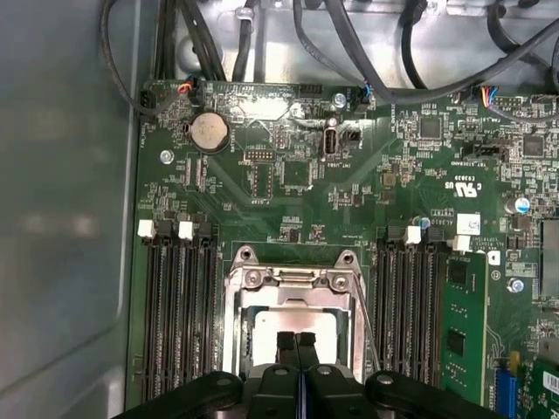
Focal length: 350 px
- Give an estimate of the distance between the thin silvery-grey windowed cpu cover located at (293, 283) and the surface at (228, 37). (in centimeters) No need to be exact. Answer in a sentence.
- The straight-line distance between the thin silvery-grey windowed cpu cover located at (293, 283) and the surface at (228, 37) is 15 cm.
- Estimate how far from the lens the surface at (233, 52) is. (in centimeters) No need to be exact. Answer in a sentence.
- In camera coordinates, the surface at (233, 52) has a depth of 21 cm.
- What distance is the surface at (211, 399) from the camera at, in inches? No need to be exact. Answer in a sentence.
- Seen from the camera, the surface at (211, 399) lies at a depth of 4 in.
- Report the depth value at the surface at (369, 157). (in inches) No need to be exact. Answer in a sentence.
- The camera is separated from the surface at (369, 157) by 8 in.
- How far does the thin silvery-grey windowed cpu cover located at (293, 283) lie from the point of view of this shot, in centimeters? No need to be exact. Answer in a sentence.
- The camera sees the thin silvery-grey windowed cpu cover located at (293, 283) at a depth of 18 cm.
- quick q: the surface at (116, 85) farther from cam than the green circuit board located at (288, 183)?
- no
